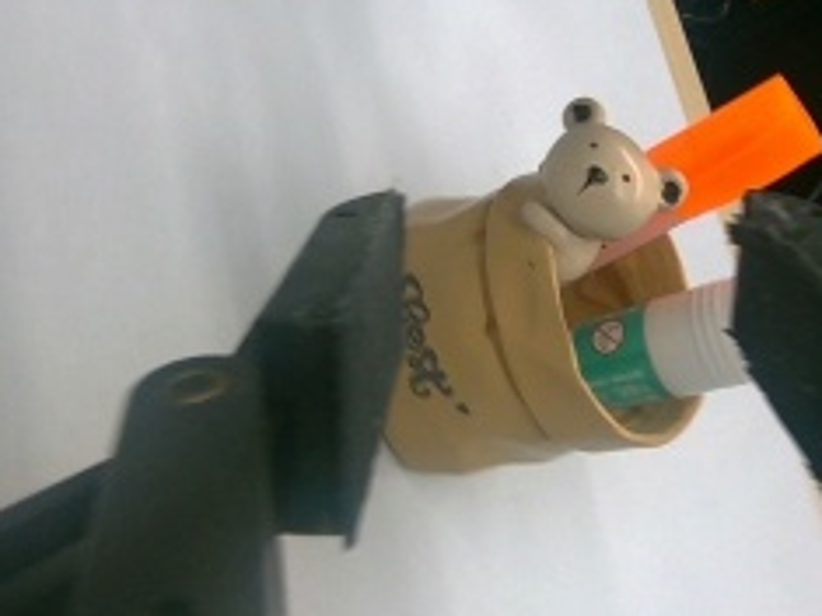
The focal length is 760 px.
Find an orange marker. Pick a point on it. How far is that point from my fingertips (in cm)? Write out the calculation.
Where the fingertips would meet: pixel (562, 249), depth: about 11.2 cm
Orange marker: pixel (732, 145), depth: about 18.6 cm
Ahead = object depth - fingertip depth = 18.6 - 11.2 = 7.4 cm
Right of the fingertips: about 4.8 cm
Down from the fingertips: about -2.1 cm
Distance = sqrt(ahead^2 + right^2 + down^2) = sqrt(7.4^2 + 4.8^2 + (-2.1)^2) = 9.1 cm
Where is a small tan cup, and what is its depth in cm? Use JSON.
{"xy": [463, 348], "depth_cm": 19.0}
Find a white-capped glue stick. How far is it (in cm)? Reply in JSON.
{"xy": [655, 341], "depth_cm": 18.5}
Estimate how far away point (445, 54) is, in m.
0.305
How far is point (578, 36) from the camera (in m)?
0.395
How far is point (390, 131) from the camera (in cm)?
26.5
